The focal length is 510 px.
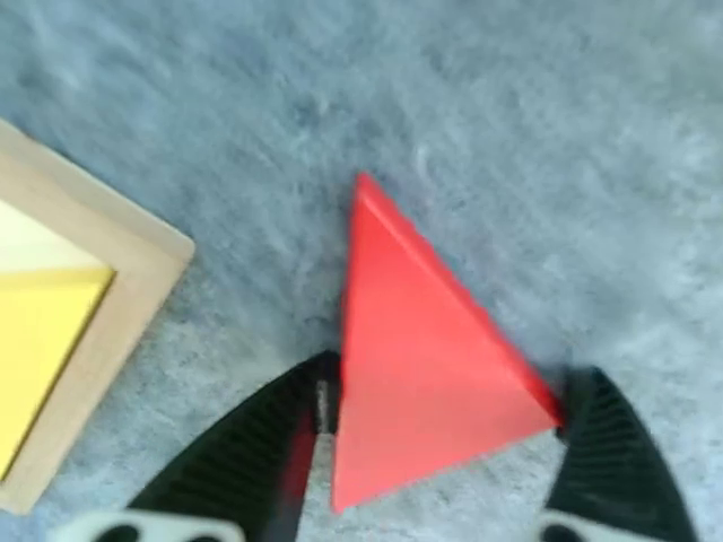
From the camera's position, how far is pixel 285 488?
0.087 metres

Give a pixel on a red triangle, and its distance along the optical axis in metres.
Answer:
[419,361], 0.102 metres

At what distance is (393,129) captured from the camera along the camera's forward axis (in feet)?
0.284

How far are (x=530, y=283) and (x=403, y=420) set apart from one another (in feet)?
0.132

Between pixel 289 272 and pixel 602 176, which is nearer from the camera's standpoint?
pixel 602 176

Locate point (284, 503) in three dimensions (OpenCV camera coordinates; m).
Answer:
(-0.015, 0.039, 0.086)

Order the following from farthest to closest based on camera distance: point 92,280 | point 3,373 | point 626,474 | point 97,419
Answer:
point 97,419 → point 3,373 → point 92,280 → point 626,474

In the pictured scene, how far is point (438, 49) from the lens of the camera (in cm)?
7.9

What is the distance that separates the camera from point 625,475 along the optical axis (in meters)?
0.084

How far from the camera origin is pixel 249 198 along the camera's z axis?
0.098m

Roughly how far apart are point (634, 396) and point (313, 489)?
0.299 ft

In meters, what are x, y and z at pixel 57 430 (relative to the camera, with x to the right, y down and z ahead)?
(-0.085, 0.043, 0.137)

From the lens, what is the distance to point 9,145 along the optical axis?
93 millimetres

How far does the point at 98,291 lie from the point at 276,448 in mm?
50

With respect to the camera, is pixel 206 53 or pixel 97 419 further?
pixel 97 419

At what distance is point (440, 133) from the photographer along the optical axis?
0.086m

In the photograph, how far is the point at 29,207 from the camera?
9.7cm

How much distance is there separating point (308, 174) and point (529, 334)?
0.183 feet
